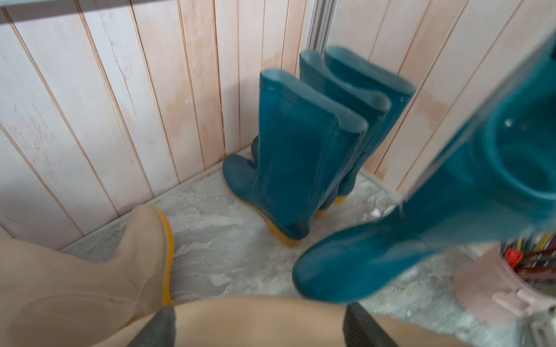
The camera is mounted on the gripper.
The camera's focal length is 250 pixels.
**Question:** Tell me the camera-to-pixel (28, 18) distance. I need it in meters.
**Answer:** 0.272

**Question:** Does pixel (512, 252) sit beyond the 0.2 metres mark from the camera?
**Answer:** Yes

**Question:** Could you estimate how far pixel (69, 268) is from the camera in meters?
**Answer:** 0.257

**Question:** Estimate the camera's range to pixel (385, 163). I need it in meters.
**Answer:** 0.670

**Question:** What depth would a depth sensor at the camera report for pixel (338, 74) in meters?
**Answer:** 0.415

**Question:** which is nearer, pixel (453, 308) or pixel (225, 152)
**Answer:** pixel (453, 308)

